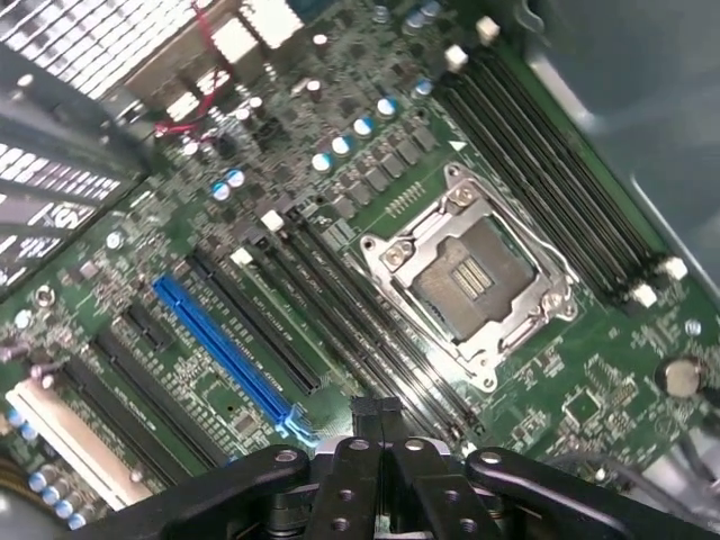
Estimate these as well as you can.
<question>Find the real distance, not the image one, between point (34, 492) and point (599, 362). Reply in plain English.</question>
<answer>Approximately 29.3 centimetres.</answer>
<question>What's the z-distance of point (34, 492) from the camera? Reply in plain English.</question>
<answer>It's roughly 21.5 centimetres from the lens.</answer>
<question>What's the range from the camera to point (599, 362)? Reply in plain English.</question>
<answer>Close to 23.3 centimetres.</answer>
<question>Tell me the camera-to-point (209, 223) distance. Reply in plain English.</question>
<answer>Roughly 21.8 centimetres from the viewpoint.</answer>
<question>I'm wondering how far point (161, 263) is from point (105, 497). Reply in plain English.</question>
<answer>11.3 centimetres</answer>
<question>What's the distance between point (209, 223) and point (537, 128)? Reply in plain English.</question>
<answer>About 17.1 centimetres apart.</answer>
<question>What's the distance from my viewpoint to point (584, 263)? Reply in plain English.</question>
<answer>The depth is 22.5 centimetres.</answer>
